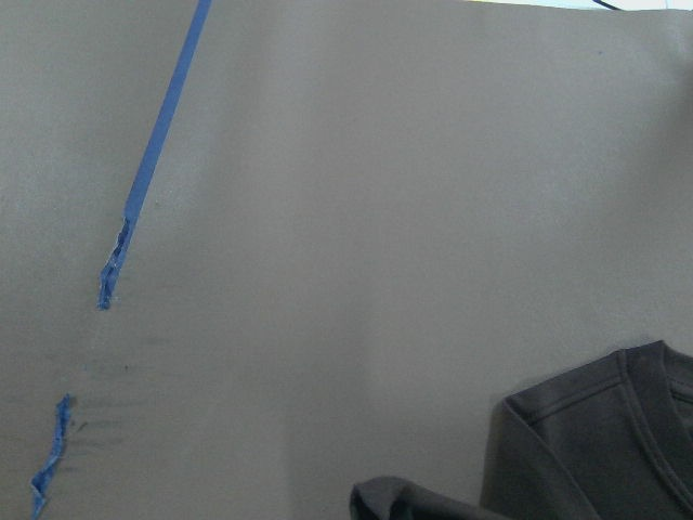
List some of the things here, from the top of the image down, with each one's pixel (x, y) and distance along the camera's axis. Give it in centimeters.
1. blue tape strip: [109, 274], 27.8 cm
2. dark gray shirt: [609, 438], 23.7 cm
3. blue tape strip: [40, 482], 23.5 cm

